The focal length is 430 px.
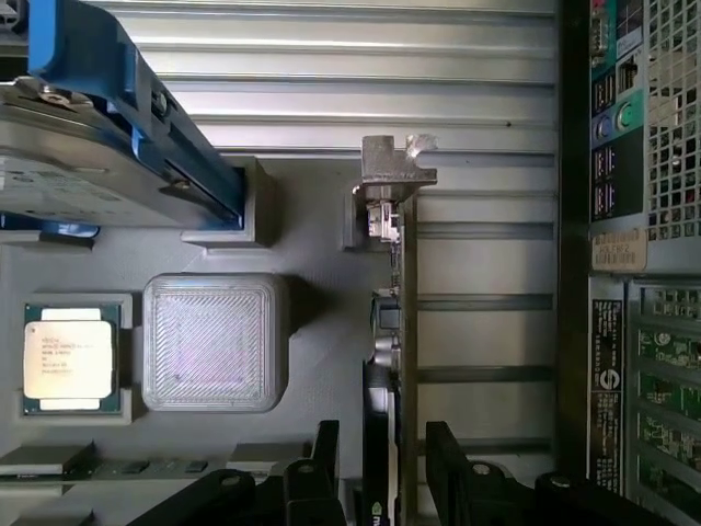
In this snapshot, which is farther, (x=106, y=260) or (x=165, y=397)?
(x=106, y=260)

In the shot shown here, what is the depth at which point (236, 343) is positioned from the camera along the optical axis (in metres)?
0.086

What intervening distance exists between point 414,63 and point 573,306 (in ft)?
0.516

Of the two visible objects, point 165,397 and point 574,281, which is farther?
point 574,281

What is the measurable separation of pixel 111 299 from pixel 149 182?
0.111m

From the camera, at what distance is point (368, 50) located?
0.786 feet

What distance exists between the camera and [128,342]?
0.220m

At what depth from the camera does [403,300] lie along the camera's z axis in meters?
0.155

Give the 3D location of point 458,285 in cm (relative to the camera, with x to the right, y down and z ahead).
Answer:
(6.0, 0.9, 23.8)

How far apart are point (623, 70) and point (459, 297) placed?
132 mm

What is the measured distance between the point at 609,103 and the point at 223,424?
0.250 metres

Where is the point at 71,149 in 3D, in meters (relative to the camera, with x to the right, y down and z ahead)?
(-0.065, -0.028, 0.100)

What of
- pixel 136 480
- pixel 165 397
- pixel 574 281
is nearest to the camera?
pixel 165 397

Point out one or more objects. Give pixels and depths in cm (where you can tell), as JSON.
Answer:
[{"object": "gpu", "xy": [408, 329]}, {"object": "square chip", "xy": [69, 357], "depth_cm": 20.7}, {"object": "grey tray", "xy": [319, 329], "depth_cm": 22.7}]

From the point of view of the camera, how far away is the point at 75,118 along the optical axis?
0.086m

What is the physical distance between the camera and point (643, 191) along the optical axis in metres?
0.183

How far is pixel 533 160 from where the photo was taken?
0.241m

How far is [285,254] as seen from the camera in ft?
0.747
